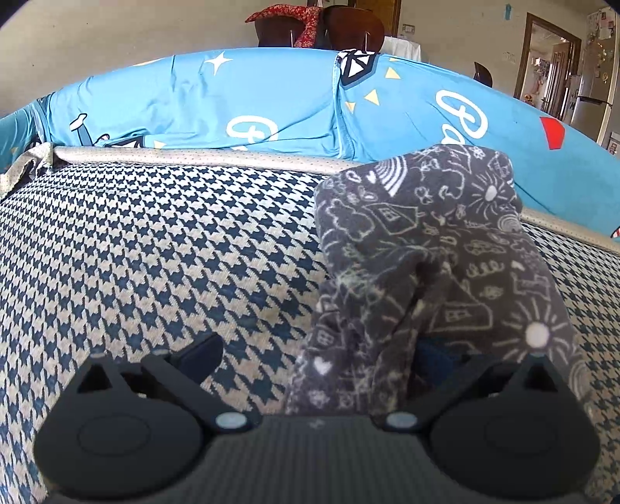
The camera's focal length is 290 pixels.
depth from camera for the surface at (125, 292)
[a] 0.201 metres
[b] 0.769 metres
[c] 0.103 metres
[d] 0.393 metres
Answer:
[a]
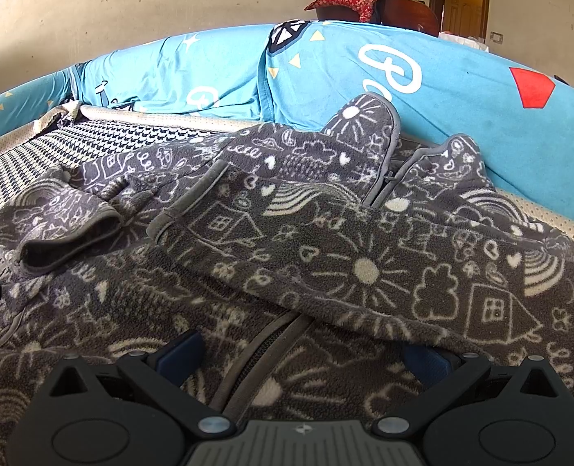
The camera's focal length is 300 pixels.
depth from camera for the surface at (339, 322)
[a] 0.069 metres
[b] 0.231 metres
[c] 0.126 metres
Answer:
[c]
